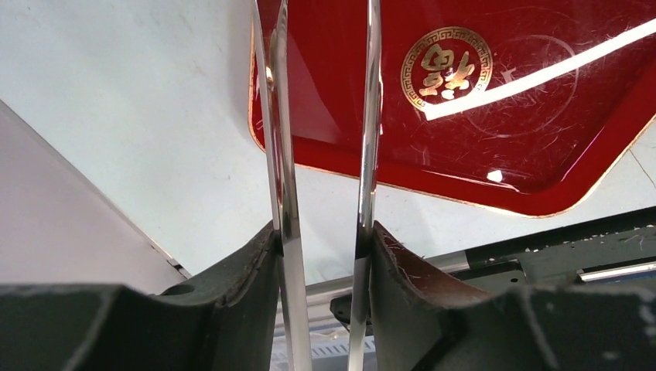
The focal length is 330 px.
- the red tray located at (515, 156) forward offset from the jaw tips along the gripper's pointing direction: 8.7 centimeters
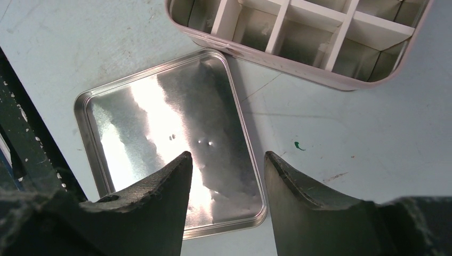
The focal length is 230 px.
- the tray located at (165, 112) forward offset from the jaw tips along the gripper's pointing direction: 9.1 centimeters
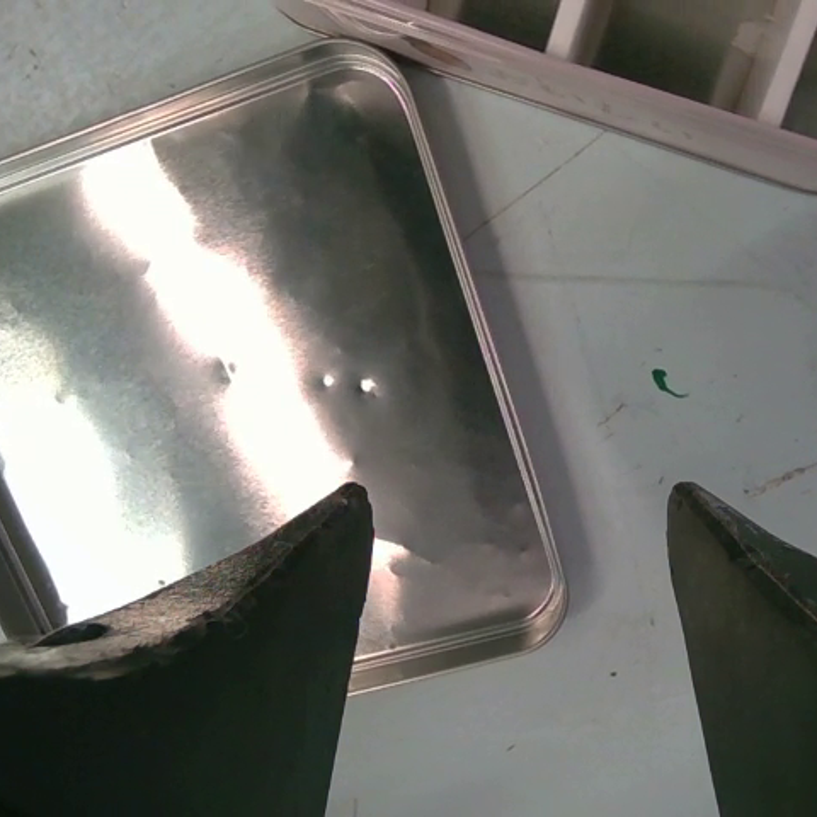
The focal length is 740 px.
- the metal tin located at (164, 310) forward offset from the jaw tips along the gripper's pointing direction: 8.4 centimeters
